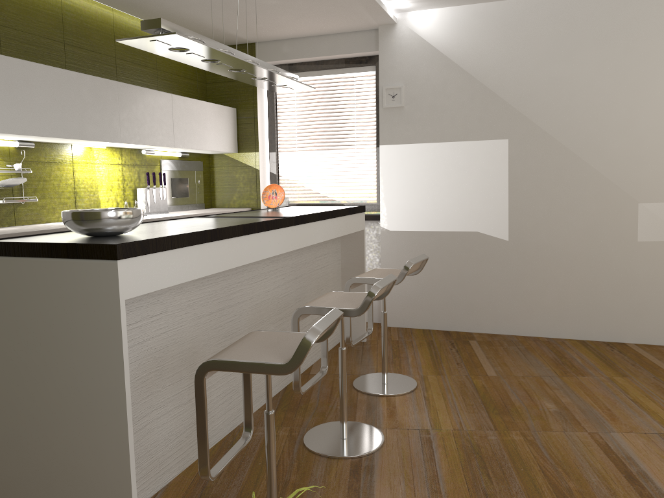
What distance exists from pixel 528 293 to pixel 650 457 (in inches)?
86.1

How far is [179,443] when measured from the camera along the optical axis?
266 centimetres

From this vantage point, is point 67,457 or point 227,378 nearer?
point 67,457

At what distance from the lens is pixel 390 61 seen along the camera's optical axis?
16.4ft

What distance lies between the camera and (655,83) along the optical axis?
4.34 metres

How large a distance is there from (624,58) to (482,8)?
117 cm

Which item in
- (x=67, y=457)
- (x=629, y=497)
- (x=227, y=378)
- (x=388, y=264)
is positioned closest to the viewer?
(x=67, y=457)

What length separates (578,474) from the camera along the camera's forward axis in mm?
2590

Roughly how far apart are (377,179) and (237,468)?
332 cm

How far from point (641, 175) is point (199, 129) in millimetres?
3635

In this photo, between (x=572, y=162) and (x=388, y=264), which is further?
(x=388, y=264)

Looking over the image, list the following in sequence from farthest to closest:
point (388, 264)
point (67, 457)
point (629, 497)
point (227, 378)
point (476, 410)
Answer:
point (388, 264) > point (476, 410) > point (227, 378) > point (629, 497) > point (67, 457)

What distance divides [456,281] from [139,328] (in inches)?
128

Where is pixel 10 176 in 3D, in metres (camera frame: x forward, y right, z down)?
(3.63, -2.03, -0.46)

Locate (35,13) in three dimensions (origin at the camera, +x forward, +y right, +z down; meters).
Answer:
(3.80, -1.95, -1.56)

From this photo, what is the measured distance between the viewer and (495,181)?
481 centimetres

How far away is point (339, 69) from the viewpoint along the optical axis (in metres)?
5.44

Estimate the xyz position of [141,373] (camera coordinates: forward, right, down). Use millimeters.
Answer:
(2390, -791, 519)

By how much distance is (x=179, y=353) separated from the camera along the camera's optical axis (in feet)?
8.66

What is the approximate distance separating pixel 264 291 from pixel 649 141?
3.17 metres

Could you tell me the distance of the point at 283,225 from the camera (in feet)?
10.5

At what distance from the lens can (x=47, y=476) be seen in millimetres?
2168

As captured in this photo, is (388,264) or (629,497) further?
(388,264)
